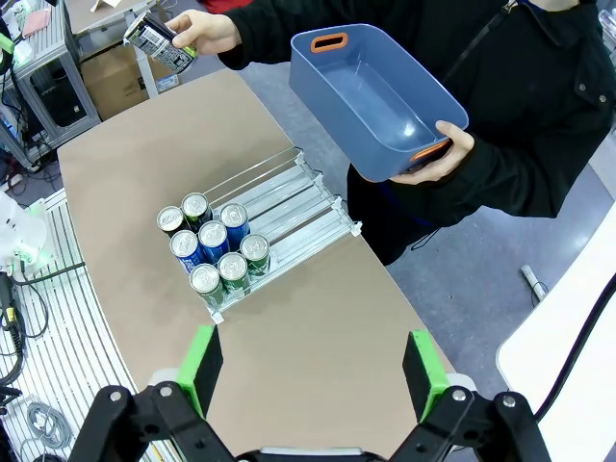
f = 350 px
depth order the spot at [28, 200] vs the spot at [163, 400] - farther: The spot at [28, 200].
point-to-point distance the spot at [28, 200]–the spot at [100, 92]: 79.2 centimetres.
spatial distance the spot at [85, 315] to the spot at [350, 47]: 89.9 centimetres.
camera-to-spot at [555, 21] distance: 38.3 centimetres.
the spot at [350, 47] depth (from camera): 59.3 centimetres.
